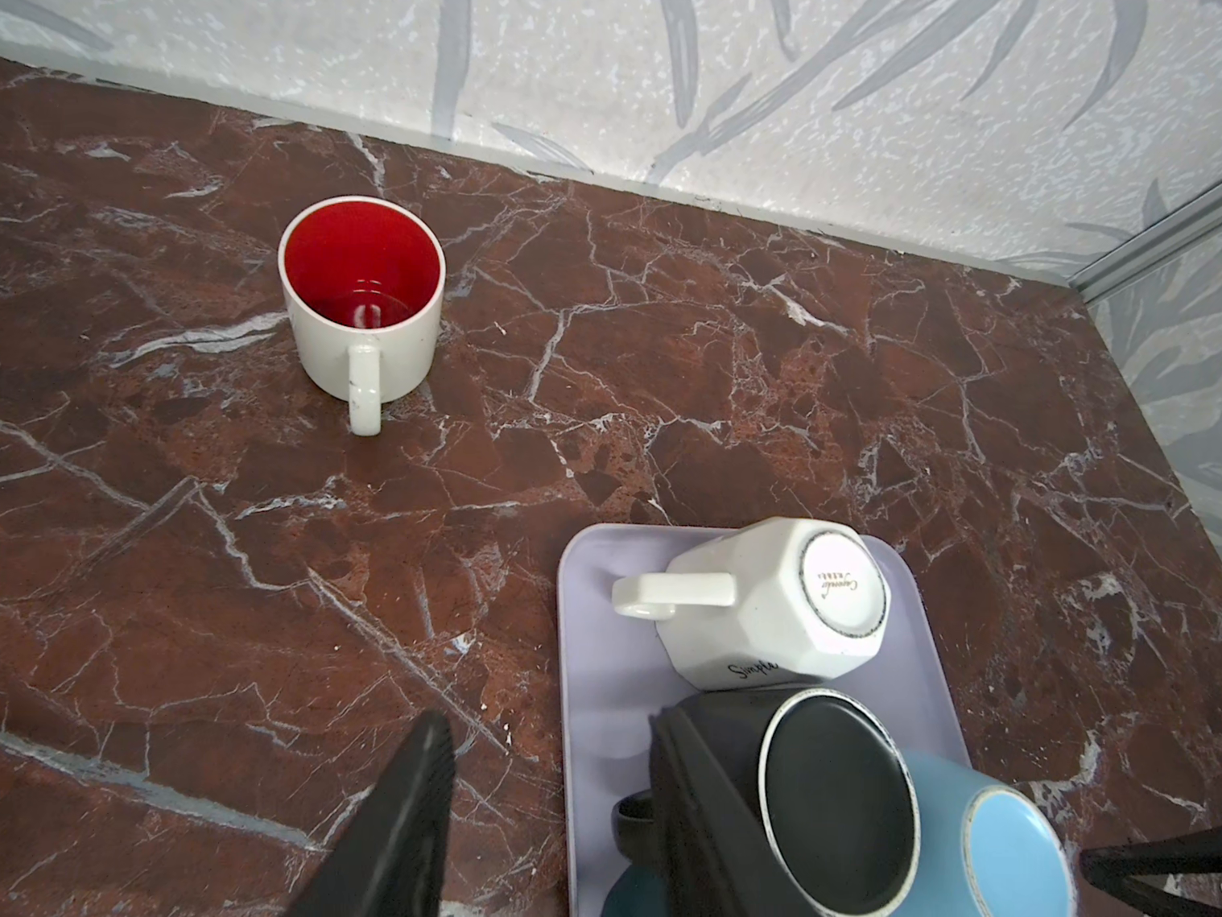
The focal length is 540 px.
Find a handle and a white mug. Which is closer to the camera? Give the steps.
Handle: at (648, 596), depth ≈ 28.3 cm
White mug: at (358, 258), depth ≈ 33.1 cm
Comparison: 28.3 < 33.1
Answer: handle
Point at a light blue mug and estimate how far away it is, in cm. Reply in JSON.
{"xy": [992, 854], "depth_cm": 23.3}
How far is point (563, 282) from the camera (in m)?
0.43
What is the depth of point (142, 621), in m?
0.27
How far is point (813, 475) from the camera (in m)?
0.42
